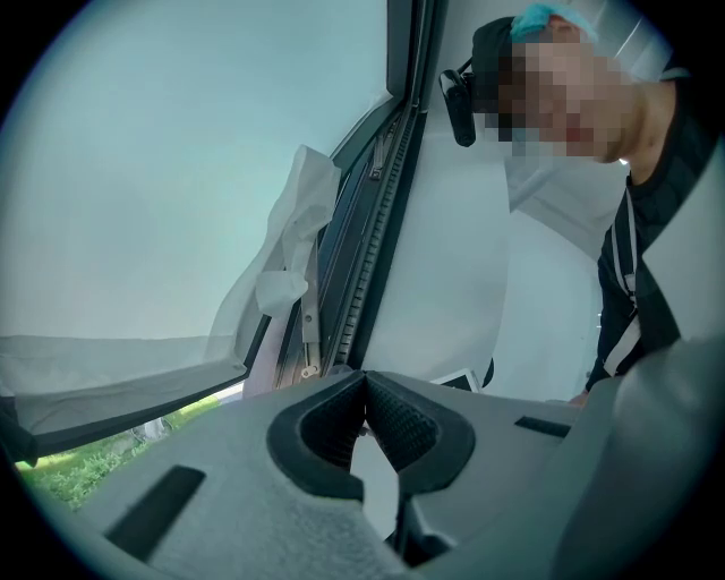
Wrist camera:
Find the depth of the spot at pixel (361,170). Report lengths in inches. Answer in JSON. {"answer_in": 12.7}
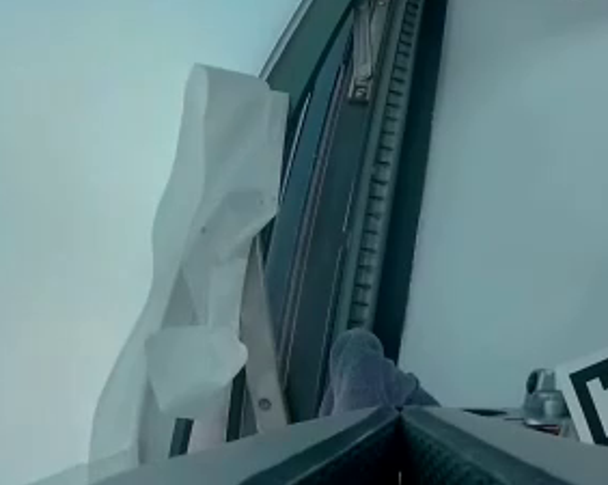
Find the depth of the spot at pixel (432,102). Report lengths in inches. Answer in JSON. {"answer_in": 12.6}
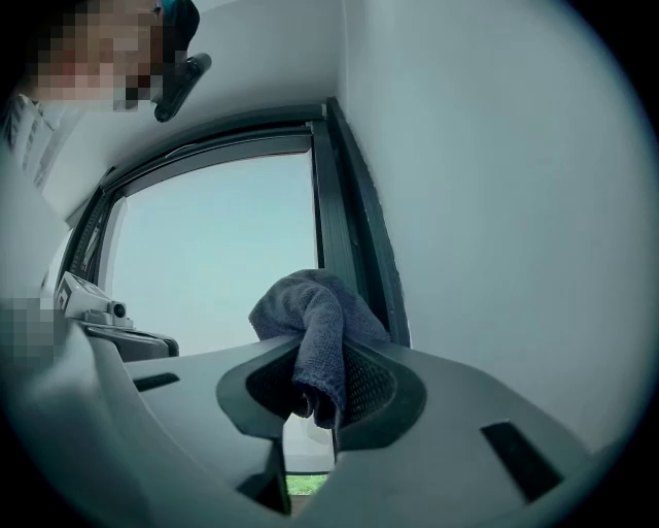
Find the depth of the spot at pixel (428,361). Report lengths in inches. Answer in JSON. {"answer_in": 2.4}
